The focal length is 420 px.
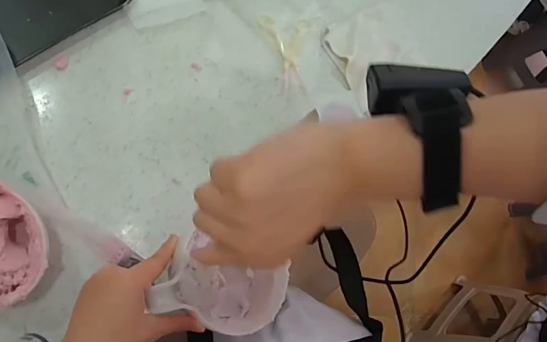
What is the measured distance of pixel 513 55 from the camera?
168.1cm

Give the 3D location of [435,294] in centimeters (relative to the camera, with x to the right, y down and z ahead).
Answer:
(63.1, 47.4, 148.3)

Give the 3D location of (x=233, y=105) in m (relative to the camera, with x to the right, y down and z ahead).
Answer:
(-0.047, -0.078, 0.495)

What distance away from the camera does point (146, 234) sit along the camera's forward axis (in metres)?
0.433

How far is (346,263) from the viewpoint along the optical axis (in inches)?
22.83

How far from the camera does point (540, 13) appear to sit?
1493mm

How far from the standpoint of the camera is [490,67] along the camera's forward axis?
184.3 centimetres

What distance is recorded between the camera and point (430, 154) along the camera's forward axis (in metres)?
0.211

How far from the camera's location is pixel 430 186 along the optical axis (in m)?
0.217

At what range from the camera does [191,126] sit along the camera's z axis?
47.4 cm

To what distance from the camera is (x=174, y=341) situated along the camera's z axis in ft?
1.535
